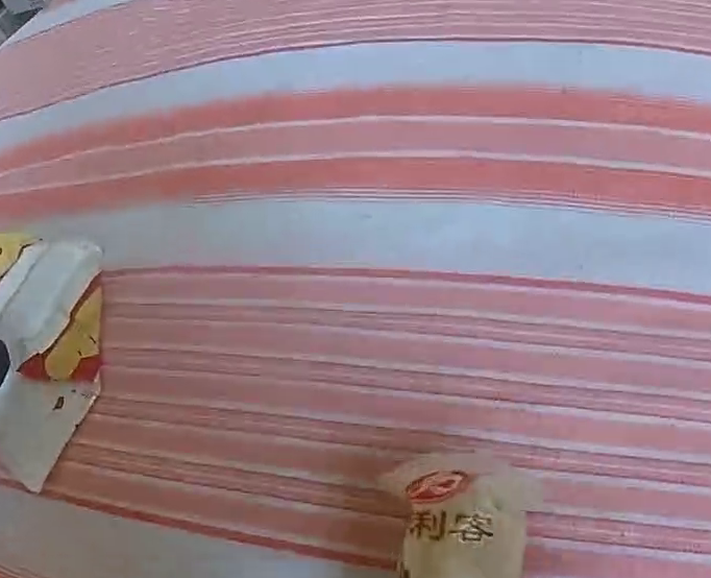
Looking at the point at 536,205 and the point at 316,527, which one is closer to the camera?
the point at 316,527

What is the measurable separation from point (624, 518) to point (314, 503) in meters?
0.065

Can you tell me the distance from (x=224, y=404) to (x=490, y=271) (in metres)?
0.071

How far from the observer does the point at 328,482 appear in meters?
0.133

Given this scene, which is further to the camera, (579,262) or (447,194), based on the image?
(447,194)

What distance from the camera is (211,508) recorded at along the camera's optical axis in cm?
13.8

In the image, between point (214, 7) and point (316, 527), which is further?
point (214, 7)

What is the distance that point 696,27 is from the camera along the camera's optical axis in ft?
0.605

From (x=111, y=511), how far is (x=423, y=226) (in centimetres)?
10.6

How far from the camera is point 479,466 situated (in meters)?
0.125

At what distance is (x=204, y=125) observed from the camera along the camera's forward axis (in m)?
0.214

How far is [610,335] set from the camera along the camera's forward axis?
133 millimetres

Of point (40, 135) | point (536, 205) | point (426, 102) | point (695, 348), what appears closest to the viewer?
point (695, 348)

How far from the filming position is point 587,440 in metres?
0.122

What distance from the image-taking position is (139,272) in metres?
0.184

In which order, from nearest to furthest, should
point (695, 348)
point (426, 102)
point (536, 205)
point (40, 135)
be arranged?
point (695, 348), point (536, 205), point (426, 102), point (40, 135)

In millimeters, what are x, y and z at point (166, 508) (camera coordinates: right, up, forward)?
(-47, -49, 141)

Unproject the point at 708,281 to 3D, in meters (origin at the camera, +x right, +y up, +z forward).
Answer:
(0.082, 0.005, 0.134)

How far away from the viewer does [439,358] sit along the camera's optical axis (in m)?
0.141

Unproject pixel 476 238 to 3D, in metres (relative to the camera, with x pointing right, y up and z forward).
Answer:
(0.030, 0.013, 0.156)

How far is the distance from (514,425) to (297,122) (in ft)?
0.394

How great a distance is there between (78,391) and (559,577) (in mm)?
135

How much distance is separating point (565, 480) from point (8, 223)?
0.721 feet
